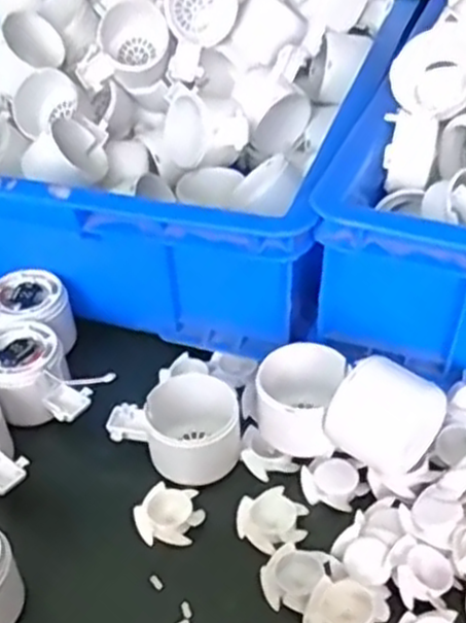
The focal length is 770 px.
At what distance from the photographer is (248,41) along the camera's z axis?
70.1 centimetres

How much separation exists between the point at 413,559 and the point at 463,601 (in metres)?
0.03

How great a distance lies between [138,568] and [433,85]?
0.38 m

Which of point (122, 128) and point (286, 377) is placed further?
point (122, 128)

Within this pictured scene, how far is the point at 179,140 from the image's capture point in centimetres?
68.4

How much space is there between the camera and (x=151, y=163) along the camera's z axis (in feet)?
2.27

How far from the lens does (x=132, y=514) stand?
1.491 feet

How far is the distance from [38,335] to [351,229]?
21.9cm

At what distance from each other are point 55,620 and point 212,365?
0.687ft

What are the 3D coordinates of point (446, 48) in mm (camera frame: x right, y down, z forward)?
(146, -177, 568)

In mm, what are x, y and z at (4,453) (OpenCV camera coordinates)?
(-147, 91, 479)

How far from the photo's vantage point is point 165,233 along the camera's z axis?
1.672 feet

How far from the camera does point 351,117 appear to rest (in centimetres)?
56.2

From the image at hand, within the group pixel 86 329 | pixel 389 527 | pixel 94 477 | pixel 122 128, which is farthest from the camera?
pixel 122 128

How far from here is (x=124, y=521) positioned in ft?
1.49

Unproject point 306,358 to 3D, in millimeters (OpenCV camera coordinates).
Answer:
(45, 31, 483)

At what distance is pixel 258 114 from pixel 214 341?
0.21m

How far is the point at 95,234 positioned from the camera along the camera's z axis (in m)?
0.53

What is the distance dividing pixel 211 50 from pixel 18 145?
0.19 m

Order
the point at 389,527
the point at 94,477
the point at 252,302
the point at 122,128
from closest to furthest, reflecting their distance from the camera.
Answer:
the point at 389,527
the point at 94,477
the point at 252,302
the point at 122,128

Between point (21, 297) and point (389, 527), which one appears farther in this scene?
point (21, 297)

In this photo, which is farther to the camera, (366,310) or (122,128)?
(122,128)

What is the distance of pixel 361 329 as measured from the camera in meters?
0.51
